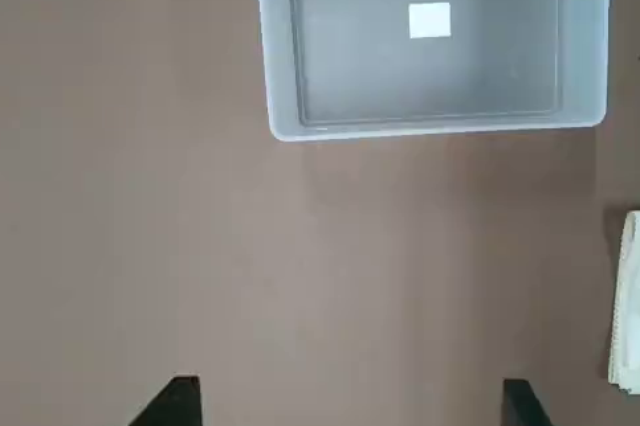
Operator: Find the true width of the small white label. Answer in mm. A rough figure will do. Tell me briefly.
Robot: Maybe 44 mm.
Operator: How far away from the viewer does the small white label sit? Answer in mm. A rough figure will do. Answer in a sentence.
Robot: Its depth is about 569 mm.
